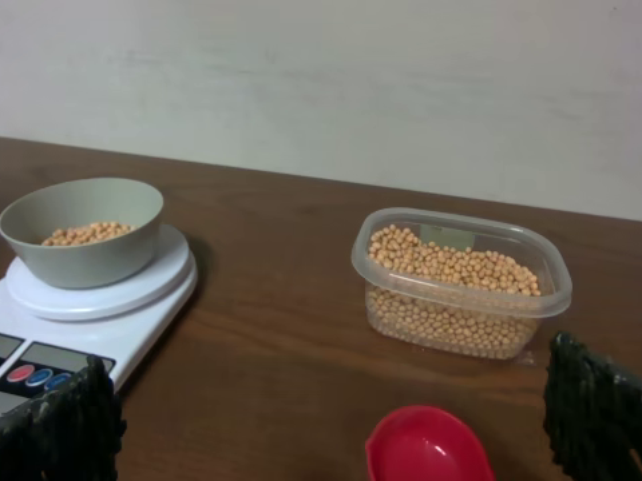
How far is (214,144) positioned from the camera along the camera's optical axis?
643 mm

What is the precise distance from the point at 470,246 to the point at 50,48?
2.119 ft

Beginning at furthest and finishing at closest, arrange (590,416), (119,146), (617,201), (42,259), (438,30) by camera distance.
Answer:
(119,146)
(617,201)
(438,30)
(42,259)
(590,416)

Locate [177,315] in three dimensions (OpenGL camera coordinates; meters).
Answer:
(-0.121, -0.064, -0.365)

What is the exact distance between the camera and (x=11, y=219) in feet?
1.089

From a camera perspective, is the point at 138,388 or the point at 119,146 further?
the point at 119,146

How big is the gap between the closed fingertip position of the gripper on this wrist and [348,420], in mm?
211

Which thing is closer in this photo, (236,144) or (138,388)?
(138,388)

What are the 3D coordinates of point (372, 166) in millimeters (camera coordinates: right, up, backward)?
(72, 104, -611)

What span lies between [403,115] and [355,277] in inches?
10.07

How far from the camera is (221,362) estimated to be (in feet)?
1.060

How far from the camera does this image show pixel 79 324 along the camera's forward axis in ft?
1.036

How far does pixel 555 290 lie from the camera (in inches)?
12.31

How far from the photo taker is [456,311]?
0.315 meters

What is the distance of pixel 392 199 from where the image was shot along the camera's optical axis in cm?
58.8

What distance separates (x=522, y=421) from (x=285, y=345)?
0.177m

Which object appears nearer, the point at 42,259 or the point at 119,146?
the point at 42,259

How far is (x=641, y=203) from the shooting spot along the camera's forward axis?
1.843 feet

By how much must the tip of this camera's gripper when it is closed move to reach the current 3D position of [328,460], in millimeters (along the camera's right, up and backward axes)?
(5, -99, -167)

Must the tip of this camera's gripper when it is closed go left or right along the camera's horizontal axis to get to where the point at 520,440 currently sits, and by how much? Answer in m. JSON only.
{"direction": "right", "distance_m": 0.131}

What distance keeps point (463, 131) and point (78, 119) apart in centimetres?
57.6

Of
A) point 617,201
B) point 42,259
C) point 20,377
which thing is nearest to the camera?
point 20,377

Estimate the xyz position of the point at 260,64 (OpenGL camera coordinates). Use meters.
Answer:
(-0.081, 0.234, -0.574)

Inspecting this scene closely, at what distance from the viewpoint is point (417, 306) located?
320 mm

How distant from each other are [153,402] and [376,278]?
6.86 inches

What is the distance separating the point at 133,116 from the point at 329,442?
569 millimetres

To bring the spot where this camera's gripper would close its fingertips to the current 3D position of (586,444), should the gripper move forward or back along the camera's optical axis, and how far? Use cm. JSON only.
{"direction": "back", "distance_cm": 2.2}
